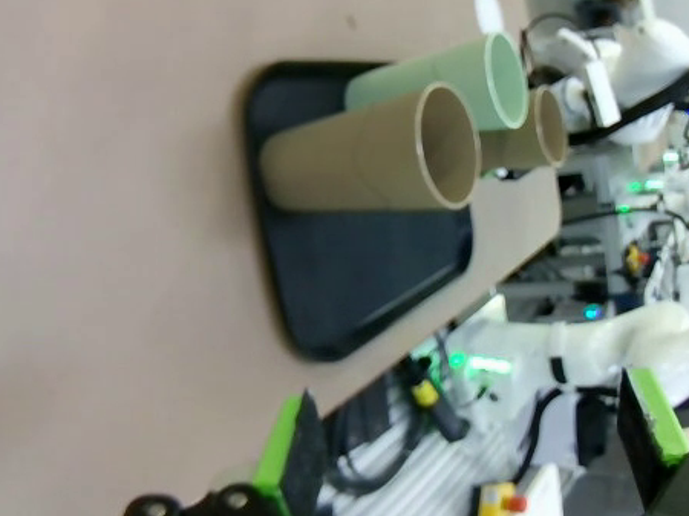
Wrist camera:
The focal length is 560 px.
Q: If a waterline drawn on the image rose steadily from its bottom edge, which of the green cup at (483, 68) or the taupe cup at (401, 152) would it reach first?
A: the taupe cup
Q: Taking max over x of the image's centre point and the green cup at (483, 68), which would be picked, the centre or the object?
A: the object
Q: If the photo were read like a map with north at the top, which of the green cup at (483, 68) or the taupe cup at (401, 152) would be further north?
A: the green cup
